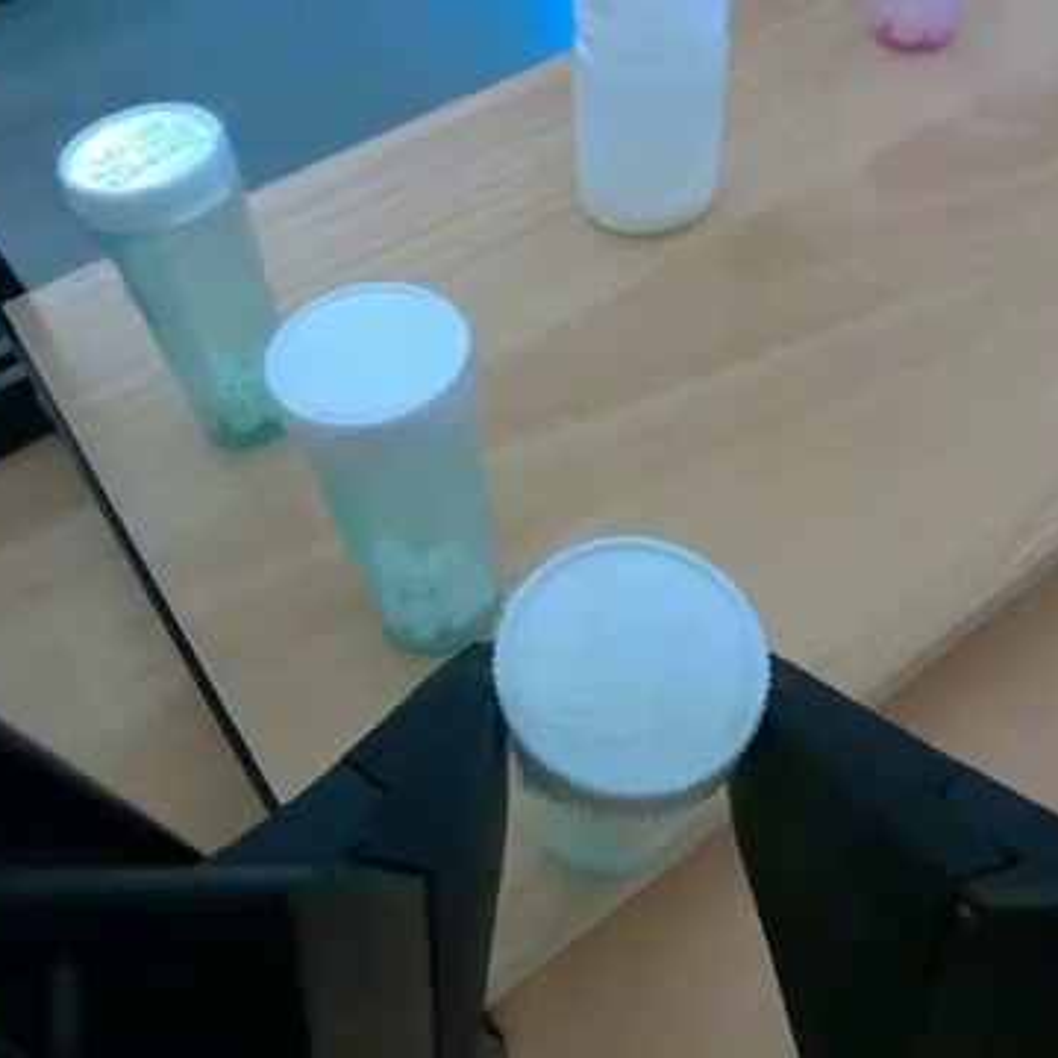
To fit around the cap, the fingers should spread 26 mm.
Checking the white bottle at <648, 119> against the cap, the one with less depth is the cap.
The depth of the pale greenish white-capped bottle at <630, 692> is 88 mm.
